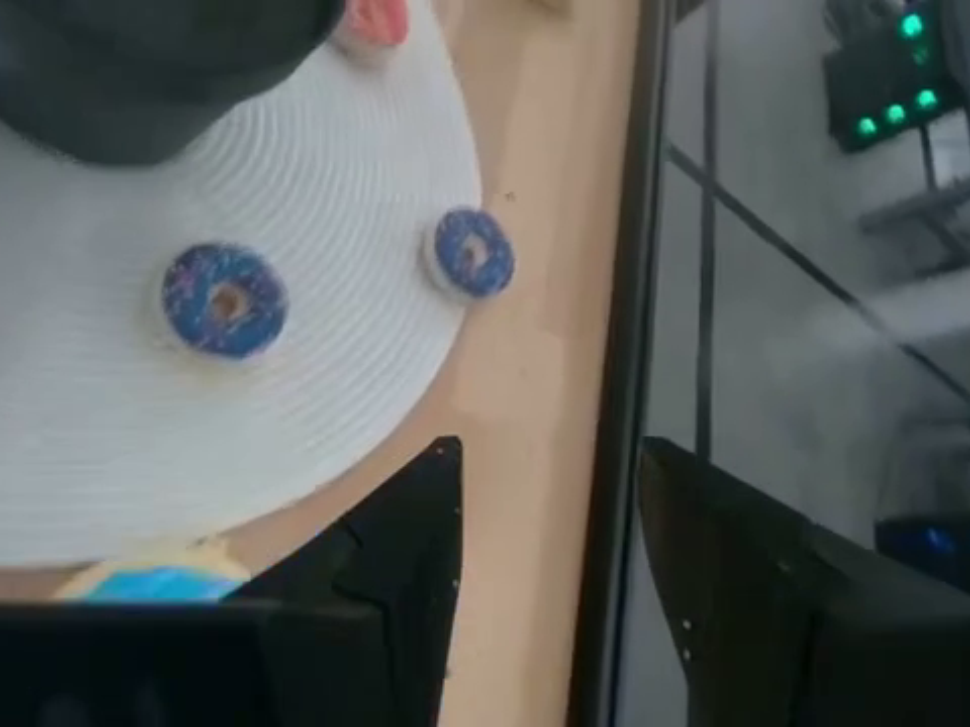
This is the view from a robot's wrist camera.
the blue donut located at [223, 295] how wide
4.5cm, roughly.
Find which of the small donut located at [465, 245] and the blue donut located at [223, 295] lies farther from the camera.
The small donut, by depth.
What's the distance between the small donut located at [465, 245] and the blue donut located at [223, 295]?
Straight line: 12.6cm.
